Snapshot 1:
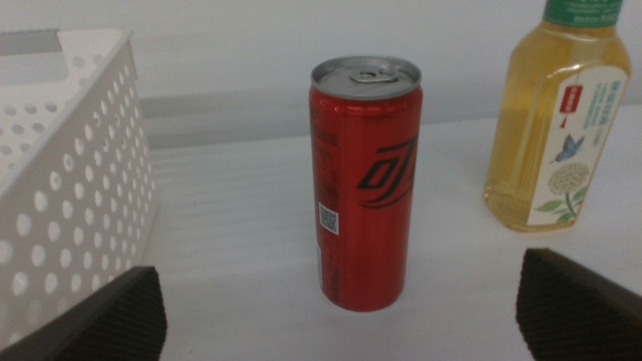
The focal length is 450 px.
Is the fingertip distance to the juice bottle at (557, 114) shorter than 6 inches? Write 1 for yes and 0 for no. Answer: 0
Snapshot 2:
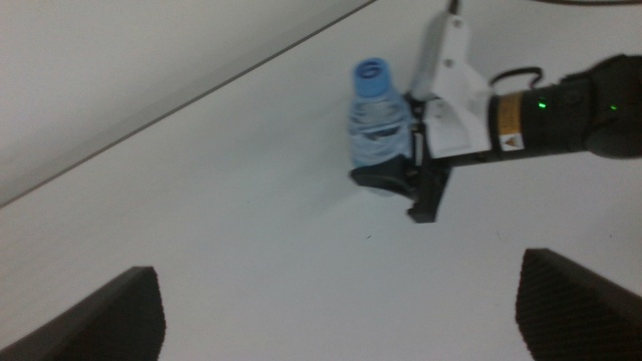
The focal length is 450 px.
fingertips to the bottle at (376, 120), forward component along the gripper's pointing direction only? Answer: Along where the gripper points, the separation between its tips and the bottle at (376, 120) is 10.7 inches.
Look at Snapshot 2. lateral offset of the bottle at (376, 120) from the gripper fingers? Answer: The sideways correction needed to align the end effector with the bottle at (376, 120) is 1.7 inches right.
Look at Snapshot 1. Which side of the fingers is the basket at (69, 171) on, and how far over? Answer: Measured left/right from the fingertips, the basket at (69, 171) sits 4.6 inches left.
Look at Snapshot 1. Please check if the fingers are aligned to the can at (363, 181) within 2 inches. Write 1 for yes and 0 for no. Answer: 1
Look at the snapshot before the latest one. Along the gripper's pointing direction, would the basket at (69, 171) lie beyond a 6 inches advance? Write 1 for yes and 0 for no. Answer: 0
